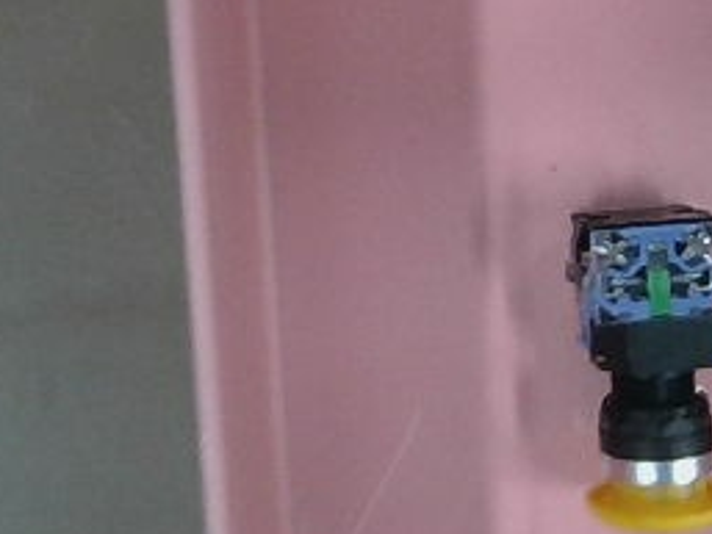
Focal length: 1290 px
**How far do you reckon the point at (319,189) is from the point at (455,275)?
a) 4 cm b) 9 cm**
a) 4 cm

**What distance separates the point at (455,275) from the camera?
a) 34 cm b) 61 cm**
a) 34 cm

**Distance of the point at (319,189) from the lens?
a) 58 cm b) 33 cm**
b) 33 cm

**Please estimate how far the point at (328,377) lies from the point at (126,15).
a) 6 cm b) 3 cm c) 2 cm d) 11 cm**
d) 11 cm

**If I'm looking through this camera, how far away is the point at (156,217)?
a) 16 cm b) 7 cm c) 34 cm**
c) 34 cm

**Tell me the distance from the camera to the point at (37,267).
a) 58 cm b) 34 cm c) 12 cm d) 20 cm**
b) 34 cm

**Estimate the distance from the camera to the point at (660,463).
a) 61 cm b) 116 cm c) 17 cm d) 32 cm**
d) 32 cm

**What's the range from the camera to the point at (126,15)?
a) 133 cm b) 33 cm c) 66 cm**
b) 33 cm

